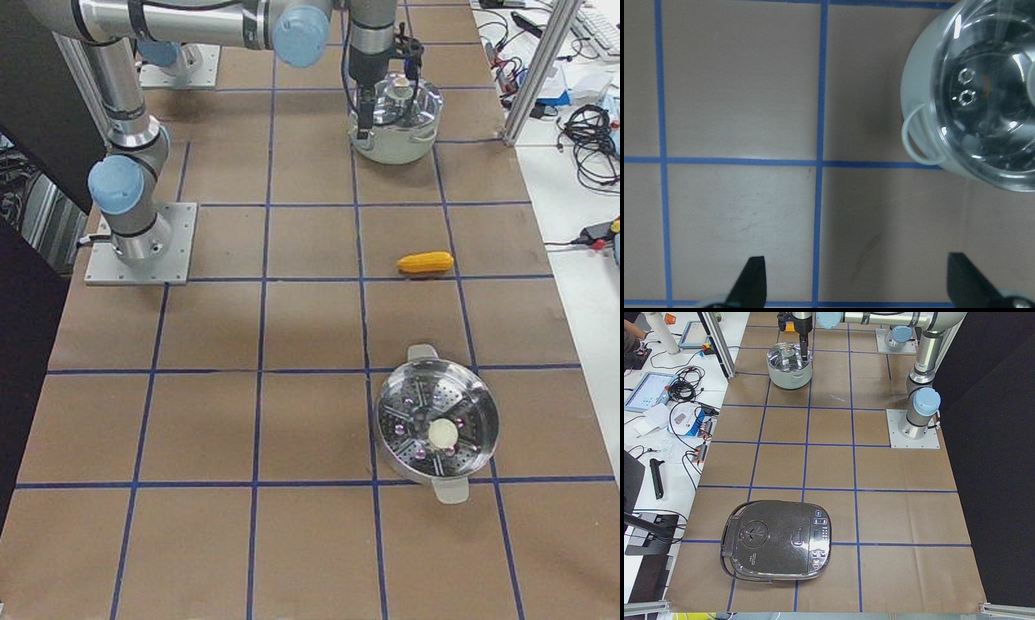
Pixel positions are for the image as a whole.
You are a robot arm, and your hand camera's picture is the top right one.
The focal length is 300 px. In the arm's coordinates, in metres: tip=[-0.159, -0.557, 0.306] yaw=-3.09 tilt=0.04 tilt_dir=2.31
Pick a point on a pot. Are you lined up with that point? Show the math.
Pot: at (926, 77)
Where the gripper would land: (834, 165)
Error right in the image ≈ 0.099 m
Error up in the image ≈ 0.119 m
Image right, in the arm's axes = (cos(yaw), sin(yaw)) = (cos(-3.09), sin(-3.09)) = (-0.999, -0.052)
Image up, in the arm's axes = (-sin(yaw), cos(yaw)) = (0.052, -0.999)
Move = error right × image right + error up × image up = 0.099 × (-0.999, -0.052) + 0.119 × (0.052, -0.999) = (-0.093, -0.124) m
New position = tip + move = (-0.159, -0.557) + (-0.093, -0.124) = (-0.252, -0.681) m
Length of the move = √((-0.093)² + (-0.124)²) = 0.155 m
Lined up (within 0.02 m)? 0.155 ≥ 0.02, so no
